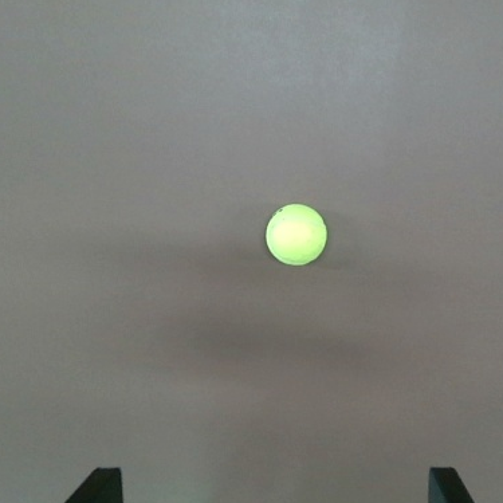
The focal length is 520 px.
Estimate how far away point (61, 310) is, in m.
0.608
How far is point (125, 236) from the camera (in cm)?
58.6
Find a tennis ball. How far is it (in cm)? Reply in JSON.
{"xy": [295, 227], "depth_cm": 54.5}
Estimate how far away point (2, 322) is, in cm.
61.0
